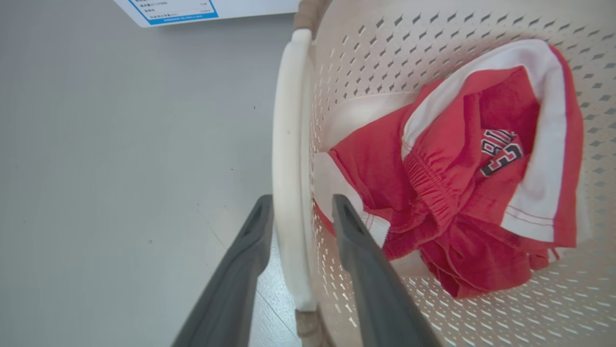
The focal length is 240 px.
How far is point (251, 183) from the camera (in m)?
0.263
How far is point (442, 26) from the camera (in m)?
0.166
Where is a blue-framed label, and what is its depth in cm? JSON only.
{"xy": [157, 16], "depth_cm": 22.2}
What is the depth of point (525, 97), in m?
0.166
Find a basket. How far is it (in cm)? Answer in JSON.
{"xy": [371, 48], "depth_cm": 17.7}
